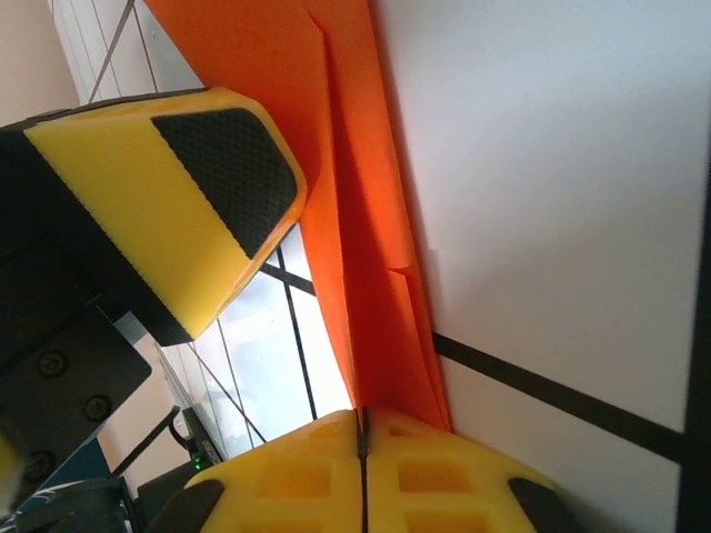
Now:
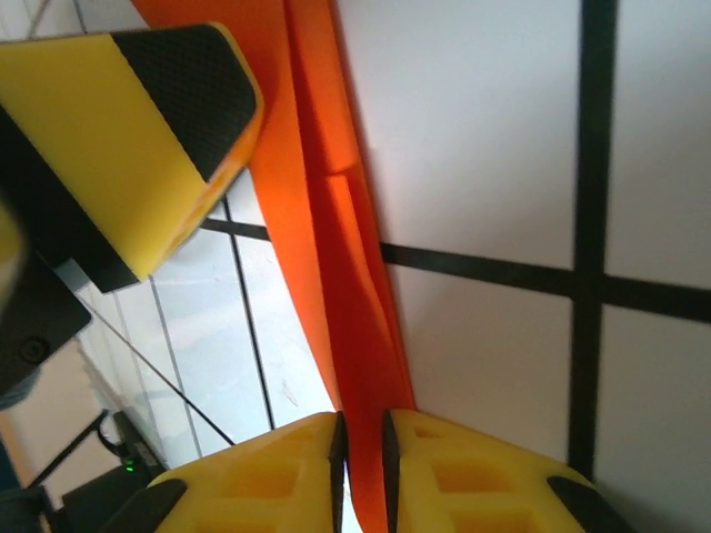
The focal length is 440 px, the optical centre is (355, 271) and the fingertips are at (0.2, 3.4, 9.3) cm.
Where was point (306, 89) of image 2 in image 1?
[352, 176]
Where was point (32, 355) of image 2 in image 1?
[96, 413]
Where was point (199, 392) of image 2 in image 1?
[255, 402]
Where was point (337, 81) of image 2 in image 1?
[391, 176]
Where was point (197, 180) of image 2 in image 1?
[241, 256]
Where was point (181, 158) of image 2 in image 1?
[226, 236]
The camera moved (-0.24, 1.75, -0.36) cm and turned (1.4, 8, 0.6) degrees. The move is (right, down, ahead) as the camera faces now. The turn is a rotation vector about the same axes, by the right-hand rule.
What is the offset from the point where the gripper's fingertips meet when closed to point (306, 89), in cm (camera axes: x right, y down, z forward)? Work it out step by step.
In image 1: (352, 176)
Lens distortion: small
Corrected for the turn = (352, 176) rotated by (-1.4, -8, -0.6) degrees = (289, 187)
Disparity in y = 187 − 89 = 98 px
Pixels from centre = 187 − 271 = -84 px
Depth = (focal length × move down − pixels from centre × move ahead) ÷ disparity = (440 × 1.75 − (-84) × (-0.36)) ÷ 98 = (770 − 30.24) ÷ 98 = 739.76 ÷ 98 = 7.5 cm
Right of the camera = (x − centre x) × depth ÷ focal length = (306 − 355) × 7.5 ÷ 440 = -0.8 cm
Down from the camera = (y − centre y) × depth ÷ focal length = (89 − 271) × 7.5 ÷ 440 = -3.1 cm
Offset = (right, down, depth) − fingertips = (-0.8, -3.1, 7.5) − (0.2, 3.4, 9.3) = (-1.0, -6.5, -1.8) cm
Between the fingers? no
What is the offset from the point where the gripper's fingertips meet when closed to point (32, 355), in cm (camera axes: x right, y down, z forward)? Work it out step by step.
In image 1: (96, 413)
Lens distortion: small
Corrected for the turn = (96, 413) rotated by (-1.4, -8, -0.6) degrees = (4, 443)
Disparity in y = 443 − 355 = 88 px
Pixels from centre = 443 − 271 = 172 px
Depth = (focal length × move down − pixels from centre × move ahead) ÷ disparity = (440 × 1.75 − 172 × (-0.36)) ÷ 88 = (770 − (-61.92)) ÷ 88 = 831.92 ÷ 88 = 9.5 cm
Right of the camera = (x − centre x) × depth ÷ focal length = (32 − 355) × 9.5 ÷ 440 = -7.0 cm
Down from the camera = (y − centre y) × depth ÷ focal length = (355 − 271) × 9.5 ÷ 440 = 1.8 cm
Offset = (right, down, depth) − fingertips = (-7.0, 1.8, 9.5) − (0.2, 3.4, 9.3) = (-7.2, -1.6, 0.2) cm
Between the fingers? no
